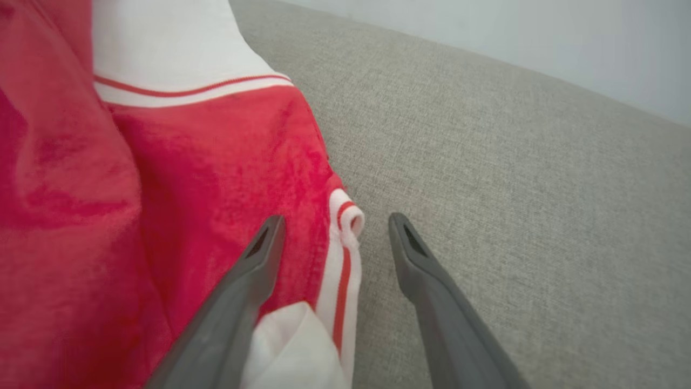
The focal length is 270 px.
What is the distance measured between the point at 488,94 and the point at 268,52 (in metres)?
0.15

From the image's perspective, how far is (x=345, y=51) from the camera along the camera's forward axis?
19.1 centimetres

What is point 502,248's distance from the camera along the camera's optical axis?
0.11 metres

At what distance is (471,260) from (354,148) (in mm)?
77

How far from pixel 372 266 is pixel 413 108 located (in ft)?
0.33

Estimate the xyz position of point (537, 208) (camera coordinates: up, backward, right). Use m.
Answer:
(0.003, -0.120, 0.088)

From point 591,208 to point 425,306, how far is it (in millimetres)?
107

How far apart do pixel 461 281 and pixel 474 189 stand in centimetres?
4.6

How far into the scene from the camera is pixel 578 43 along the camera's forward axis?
0.30 m

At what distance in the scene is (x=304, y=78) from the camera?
170 millimetres

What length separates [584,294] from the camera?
10.1 centimetres

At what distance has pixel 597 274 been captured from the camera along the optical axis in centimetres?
10.5

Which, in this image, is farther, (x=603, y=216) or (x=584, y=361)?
(x=603, y=216)

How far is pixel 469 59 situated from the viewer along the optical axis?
7.48 inches

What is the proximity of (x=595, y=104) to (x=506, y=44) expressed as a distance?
8.87 inches

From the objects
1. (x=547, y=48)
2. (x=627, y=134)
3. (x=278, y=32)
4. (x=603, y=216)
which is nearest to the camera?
(x=603, y=216)

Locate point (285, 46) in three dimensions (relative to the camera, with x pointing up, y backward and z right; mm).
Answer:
(123, -192, -44)

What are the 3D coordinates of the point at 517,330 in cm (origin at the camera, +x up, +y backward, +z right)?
(-4.2, -9.5, 6.3)

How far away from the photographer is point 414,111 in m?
0.15

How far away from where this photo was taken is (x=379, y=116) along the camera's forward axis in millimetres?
151

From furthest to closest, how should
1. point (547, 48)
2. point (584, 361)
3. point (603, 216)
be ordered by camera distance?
point (547, 48), point (603, 216), point (584, 361)

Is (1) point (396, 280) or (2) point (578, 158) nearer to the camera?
(1) point (396, 280)

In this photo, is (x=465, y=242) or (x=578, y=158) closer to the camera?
(x=465, y=242)
